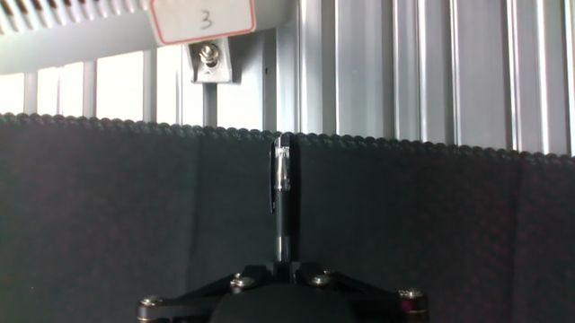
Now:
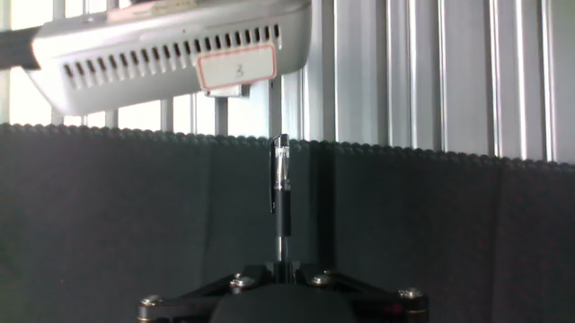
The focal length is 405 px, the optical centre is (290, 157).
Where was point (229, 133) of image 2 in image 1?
[218, 124]
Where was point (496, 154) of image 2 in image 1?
[515, 149]
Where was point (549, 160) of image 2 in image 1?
[573, 155]
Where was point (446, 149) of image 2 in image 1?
[460, 143]
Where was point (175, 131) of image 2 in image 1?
[159, 121]
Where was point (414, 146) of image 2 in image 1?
[424, 140]
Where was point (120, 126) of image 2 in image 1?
[99, 116]
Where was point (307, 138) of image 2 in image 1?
[305, 131]
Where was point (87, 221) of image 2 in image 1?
[61, 220]
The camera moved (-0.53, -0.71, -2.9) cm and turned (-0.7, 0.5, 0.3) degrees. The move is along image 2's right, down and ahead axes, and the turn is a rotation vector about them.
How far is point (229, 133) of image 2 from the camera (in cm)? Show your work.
In image 1: (218, 124)
Lens distortion: small
Without the rotation = (218, 124) rotated by (0.7, -0.5, -0.3) degrees = (214, 119)
Shift in x = 214 - 229 = -15 px
Pixels from centre = 214 - 290 = -76 px
Depth = (focal length * move right - pixels from centre * move ahead) / shift = (405 * (-0.53) - (-76) * (-2.9)) / (-15) = (-214.65 - 220.4) / (-15) = -435.05 / (-15) = 29.0 cm
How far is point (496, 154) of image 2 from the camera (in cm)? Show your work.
In image 1: (515, 149)
Lens distortion: small
Without the rotation = (515, 149) rotated by (0.7, -0.5, -0.3) degrees = (510, 143)
Shift in x = 510 - 496 = 14 px
Pixels from centre = 510 - 290 = 220 px
Depth = (focal length * move right - pixels from centre * move ahead) / shift = (405 * (-0.53) - 220 * (-2.9)) / 14 = (-214.65 - (-638)) / 14 = 423.35 / 14 = 30.2 cm
